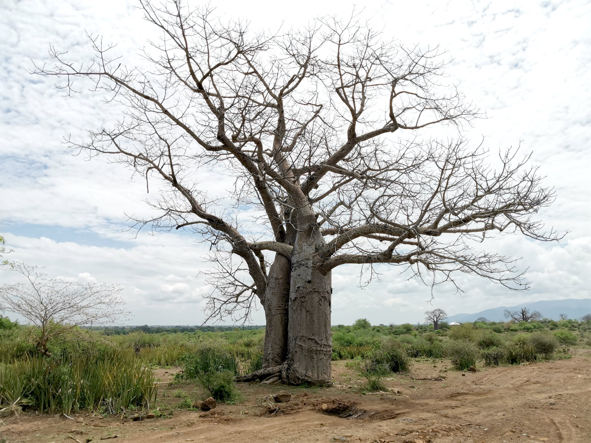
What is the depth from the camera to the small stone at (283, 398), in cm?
619.1
